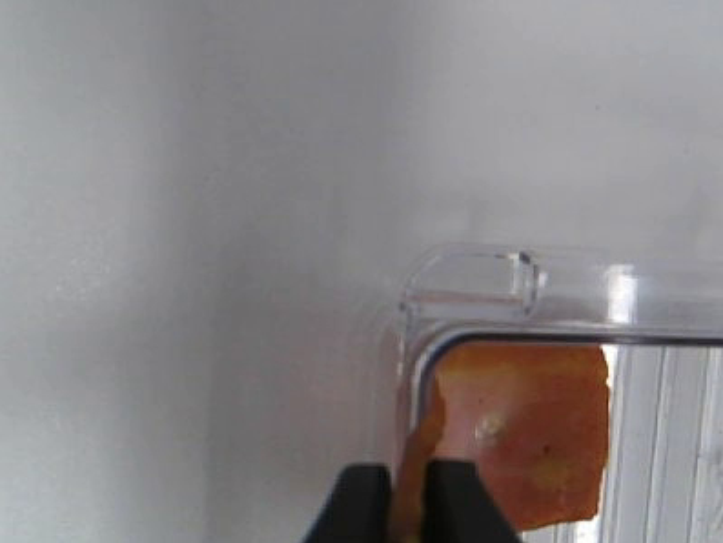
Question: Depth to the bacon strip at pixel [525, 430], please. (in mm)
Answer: 188 mm

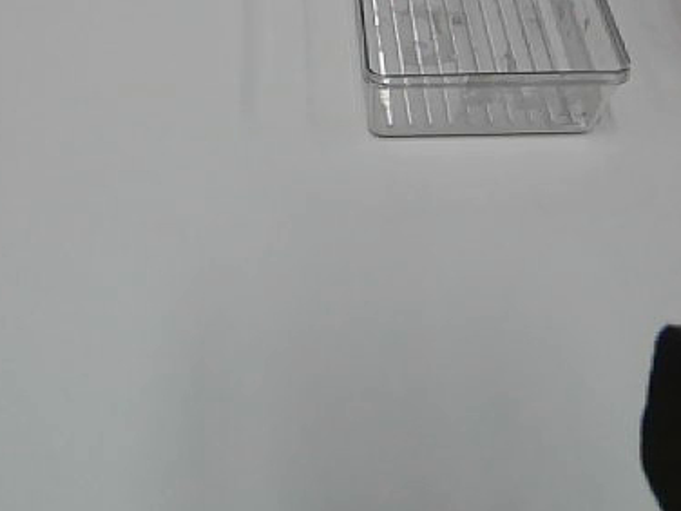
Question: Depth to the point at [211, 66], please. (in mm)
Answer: 505 mm

